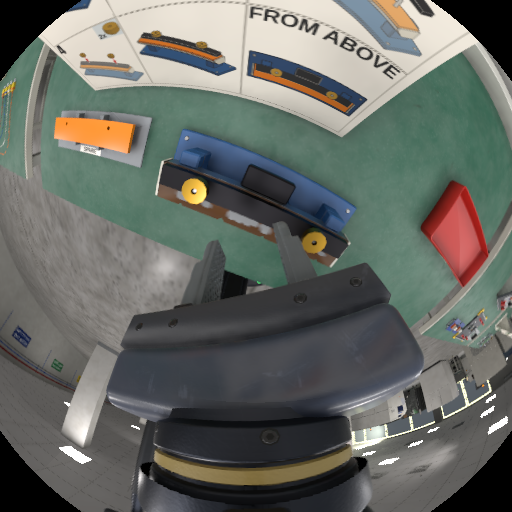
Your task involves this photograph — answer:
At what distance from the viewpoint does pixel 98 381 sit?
2.777m

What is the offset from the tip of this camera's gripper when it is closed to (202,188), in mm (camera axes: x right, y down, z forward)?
(-47, -55, 17)

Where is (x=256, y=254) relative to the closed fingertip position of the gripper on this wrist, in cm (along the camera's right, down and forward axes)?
(0.7, 0.9, 17.2)

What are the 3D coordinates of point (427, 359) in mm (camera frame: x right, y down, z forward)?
(4690, 2830, 2976)

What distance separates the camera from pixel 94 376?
9.192 ft

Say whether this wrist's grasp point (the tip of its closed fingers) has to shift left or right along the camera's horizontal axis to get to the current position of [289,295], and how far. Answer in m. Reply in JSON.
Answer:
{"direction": "right", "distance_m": 0.018}

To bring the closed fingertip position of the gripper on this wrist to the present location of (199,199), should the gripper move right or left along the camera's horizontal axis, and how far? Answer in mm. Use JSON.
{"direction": "left", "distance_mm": 52}

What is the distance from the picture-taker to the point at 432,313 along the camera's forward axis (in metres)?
1.733

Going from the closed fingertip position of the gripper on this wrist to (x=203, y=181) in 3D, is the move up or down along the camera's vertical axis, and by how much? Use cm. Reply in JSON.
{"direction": "up", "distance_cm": 6.3}

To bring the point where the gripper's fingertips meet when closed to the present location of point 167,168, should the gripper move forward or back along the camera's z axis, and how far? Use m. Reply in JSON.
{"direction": "forward", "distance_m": 0.019}

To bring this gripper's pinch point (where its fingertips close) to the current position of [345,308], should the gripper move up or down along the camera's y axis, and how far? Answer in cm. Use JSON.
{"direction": "down", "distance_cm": 2.8}

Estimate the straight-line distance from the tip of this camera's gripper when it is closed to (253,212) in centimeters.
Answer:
5.8

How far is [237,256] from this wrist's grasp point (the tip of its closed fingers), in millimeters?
180

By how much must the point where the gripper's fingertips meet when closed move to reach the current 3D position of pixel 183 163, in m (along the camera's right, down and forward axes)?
(-0.079, -0.096, 0.034)

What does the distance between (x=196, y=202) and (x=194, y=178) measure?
0.026 m

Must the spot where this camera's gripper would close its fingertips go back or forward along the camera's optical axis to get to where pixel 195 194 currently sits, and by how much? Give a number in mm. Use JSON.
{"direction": "forward", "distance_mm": 21}

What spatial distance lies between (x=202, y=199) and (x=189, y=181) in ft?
0.077

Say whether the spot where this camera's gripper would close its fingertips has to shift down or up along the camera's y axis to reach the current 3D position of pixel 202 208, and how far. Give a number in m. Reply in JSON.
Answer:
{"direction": "up", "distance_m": 0.045}

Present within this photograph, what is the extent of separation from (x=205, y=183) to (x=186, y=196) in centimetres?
2.5

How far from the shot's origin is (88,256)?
1581 mm
